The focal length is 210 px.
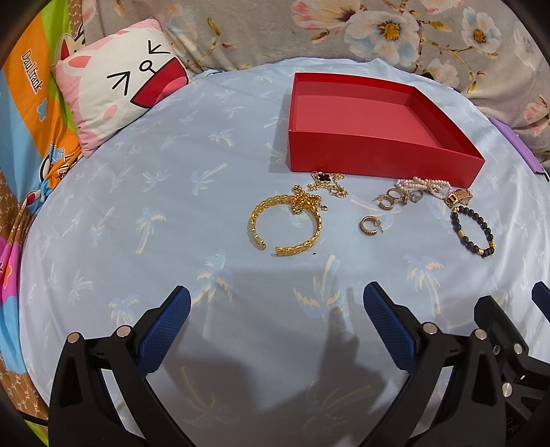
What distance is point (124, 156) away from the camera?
0.29 m

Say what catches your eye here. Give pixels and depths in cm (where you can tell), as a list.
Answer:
- gold watch band [459, 196]
- cartoon pillow [116, 92]: 31.7 cm
- gold cuff bangle [285, 224]
- pearl bracelet [424, 183]
- floral blanket [378, 31]
- gold hoop earring [367, 225]

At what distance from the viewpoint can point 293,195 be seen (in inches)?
7.79

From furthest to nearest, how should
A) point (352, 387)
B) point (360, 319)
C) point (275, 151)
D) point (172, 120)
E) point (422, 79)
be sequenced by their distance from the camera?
point (422, 79)
point (172, 120)
point (275, 151)
point (360, 319)
point (352, 387)

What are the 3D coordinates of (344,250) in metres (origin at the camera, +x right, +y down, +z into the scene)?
(0.055, 0.021, 0.159)

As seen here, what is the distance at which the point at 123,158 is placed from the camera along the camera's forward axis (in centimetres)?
28.6

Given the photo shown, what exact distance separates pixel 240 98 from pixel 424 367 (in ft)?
1.46

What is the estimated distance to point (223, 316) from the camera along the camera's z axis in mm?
137

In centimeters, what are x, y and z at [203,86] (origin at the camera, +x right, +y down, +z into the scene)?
(-17.1, -32.6, 40.9)

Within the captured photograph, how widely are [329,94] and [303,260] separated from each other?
0.34m

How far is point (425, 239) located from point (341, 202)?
0.289 ft

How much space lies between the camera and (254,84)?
39.2 cm

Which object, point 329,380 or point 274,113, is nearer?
point 329,380

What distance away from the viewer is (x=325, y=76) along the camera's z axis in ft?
1.02

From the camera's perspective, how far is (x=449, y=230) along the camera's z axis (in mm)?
158

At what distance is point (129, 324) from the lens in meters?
0.13

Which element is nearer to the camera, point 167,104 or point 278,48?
point 167,104

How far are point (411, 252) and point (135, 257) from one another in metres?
0.25
